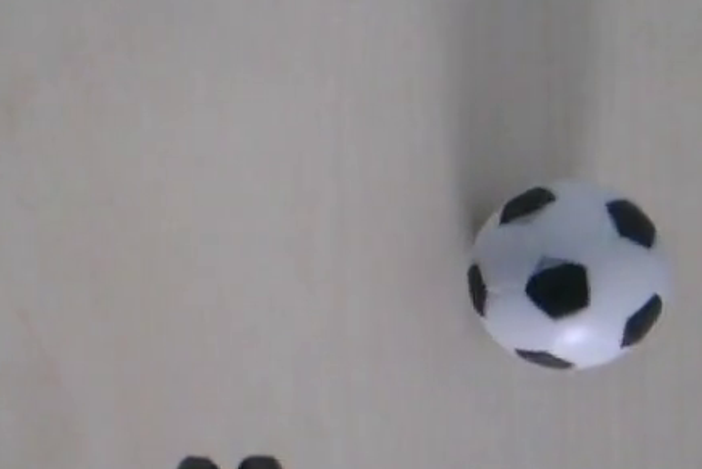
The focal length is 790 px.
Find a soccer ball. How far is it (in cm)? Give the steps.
Location: (569, 276)
Opposite edges: (523, 194), (615, 359)
Span in the image = √((615 − 523)² + (359 − 194)²) = 189 px
True span ≈ 3.4 cm
Depth = focal length × true span ÷ span in the image = 790 × 3.4 ÷ 189 = 14.2 cm
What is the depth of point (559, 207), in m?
0.144
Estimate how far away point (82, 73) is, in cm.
15.8
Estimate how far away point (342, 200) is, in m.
0.168
